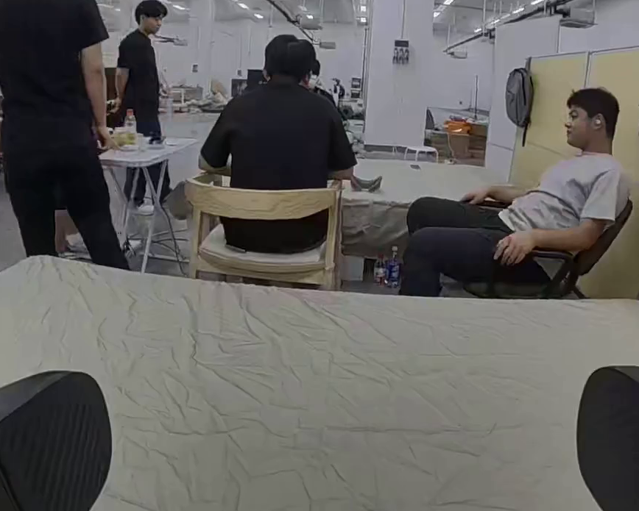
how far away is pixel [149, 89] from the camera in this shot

108 inches

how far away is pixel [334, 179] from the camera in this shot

59 inches

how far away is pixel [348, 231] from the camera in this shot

82 inches

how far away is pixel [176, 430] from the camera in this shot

26 inches

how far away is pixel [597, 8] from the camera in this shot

247 inches

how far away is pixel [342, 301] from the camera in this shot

44 inches

